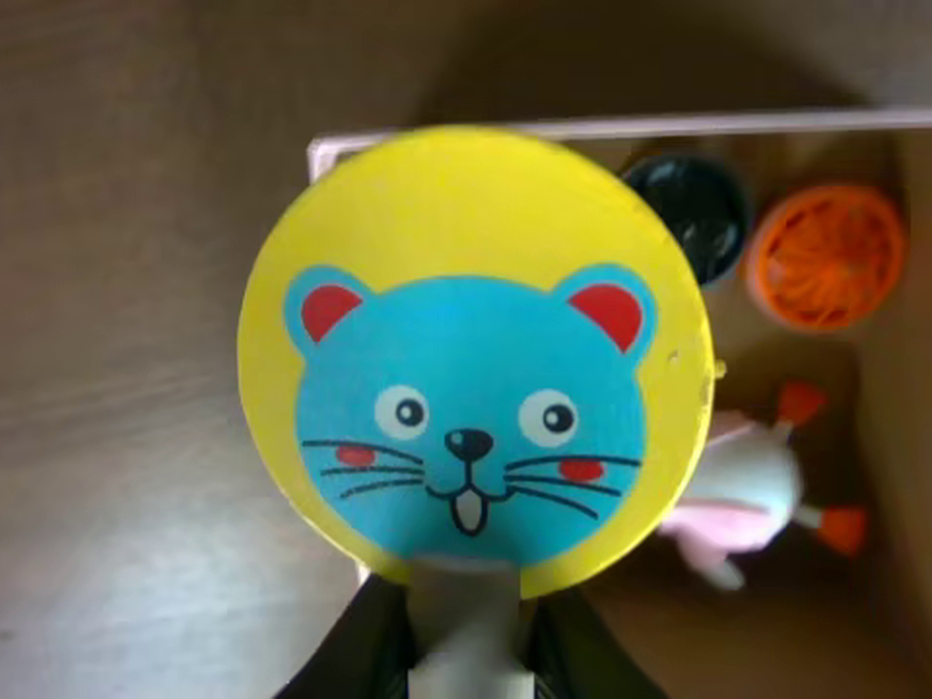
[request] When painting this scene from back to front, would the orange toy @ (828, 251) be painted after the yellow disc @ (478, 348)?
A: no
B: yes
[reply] A
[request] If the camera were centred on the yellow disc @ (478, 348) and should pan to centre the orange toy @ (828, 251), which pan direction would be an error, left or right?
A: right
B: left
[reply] B
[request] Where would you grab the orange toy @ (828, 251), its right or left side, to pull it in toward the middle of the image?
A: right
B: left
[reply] B
